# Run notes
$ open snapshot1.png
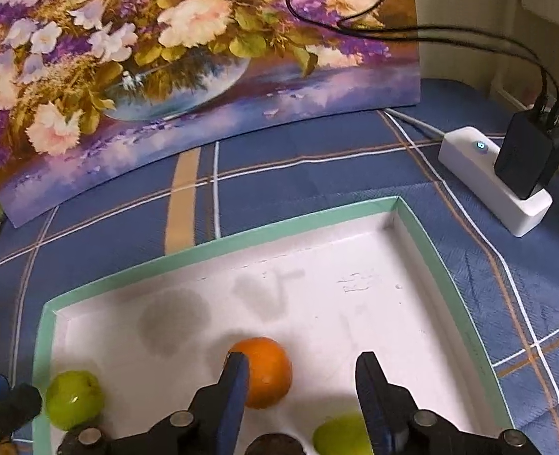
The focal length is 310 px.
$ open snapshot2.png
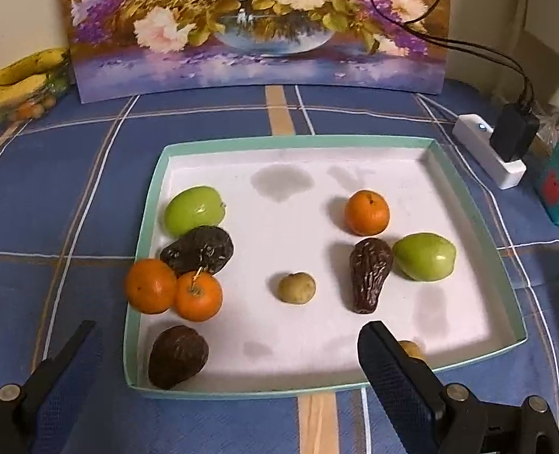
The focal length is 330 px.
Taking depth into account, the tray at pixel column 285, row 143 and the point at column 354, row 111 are 0.151 m apart.
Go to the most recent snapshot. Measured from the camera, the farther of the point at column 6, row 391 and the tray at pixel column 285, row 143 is the tray at pixel column 285, row 143.
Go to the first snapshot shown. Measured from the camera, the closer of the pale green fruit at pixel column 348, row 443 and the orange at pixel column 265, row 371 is the pale green fruit.
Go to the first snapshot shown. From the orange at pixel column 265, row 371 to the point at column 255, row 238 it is 0.091 m.
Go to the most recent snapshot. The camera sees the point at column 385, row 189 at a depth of 0.314 m.
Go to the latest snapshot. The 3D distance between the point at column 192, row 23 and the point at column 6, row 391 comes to 0.463 m.
